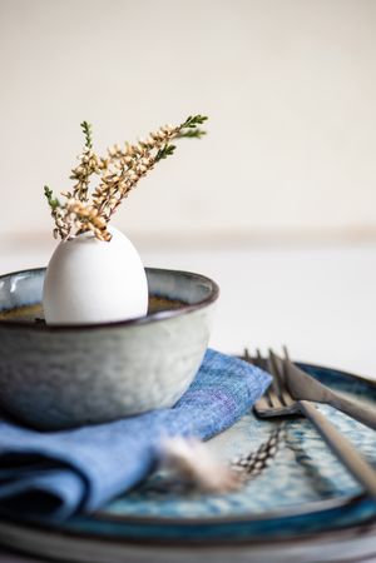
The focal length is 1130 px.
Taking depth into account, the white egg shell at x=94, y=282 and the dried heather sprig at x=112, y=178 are 4.5 centimetres apart.
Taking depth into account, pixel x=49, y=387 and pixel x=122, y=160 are 10.4 centimetres apart.
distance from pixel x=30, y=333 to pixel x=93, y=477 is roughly 6.4 centimetres
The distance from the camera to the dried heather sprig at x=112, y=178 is 48.1 centimetres.
